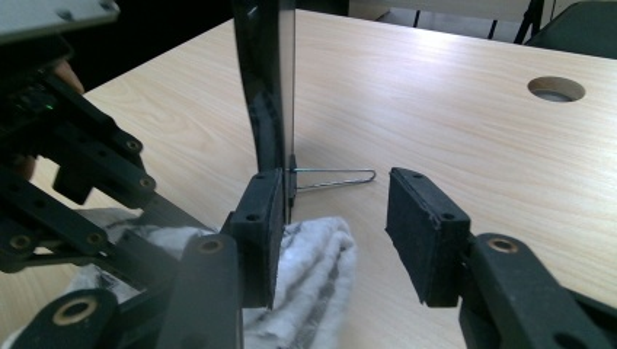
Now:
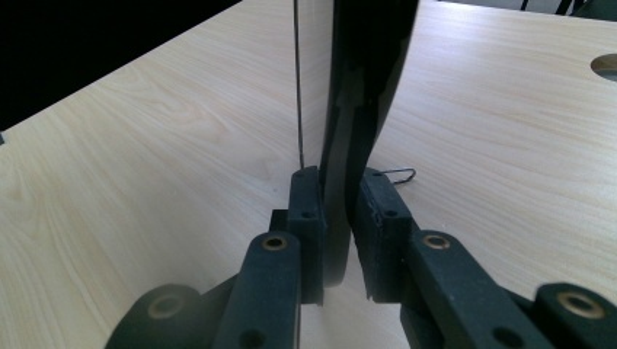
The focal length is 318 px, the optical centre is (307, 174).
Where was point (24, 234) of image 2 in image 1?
hidden
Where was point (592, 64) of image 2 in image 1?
[529, 85]
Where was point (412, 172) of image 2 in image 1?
[373, 173]
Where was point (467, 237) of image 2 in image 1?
hidden
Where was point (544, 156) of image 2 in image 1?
[486, 161]
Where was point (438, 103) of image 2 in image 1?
[400, 116]
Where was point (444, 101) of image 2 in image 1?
[405, 114]
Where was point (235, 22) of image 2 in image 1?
[220, 40]
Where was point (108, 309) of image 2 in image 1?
hidden
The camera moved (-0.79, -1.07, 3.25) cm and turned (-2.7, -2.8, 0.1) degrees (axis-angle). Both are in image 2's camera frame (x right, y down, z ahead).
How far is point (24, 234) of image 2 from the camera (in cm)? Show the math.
Same point in image 1: hidden, so can't triangulate
Depth by eye ≈ 27.9 cm
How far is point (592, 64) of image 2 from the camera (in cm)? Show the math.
Same point in image 1: (529, 85)
Lens distortion: small
With the camera's turn undone = (529, 85) rotated by (2.7, 2.8, -0.1) degrees = (556, 65)
Disparity in x = 556 - 592 = -36 px
Pixels from centre = 556 - 307 = 249 px
Depth = (focal length · move right - pixels from centre · move ahead) / disparity = (318 · (-0.79) - 249 · 3.25) / (-36) = (-251.22 - 809.25) / (-36) = -1060.47 / (-36) = 29.5 cm
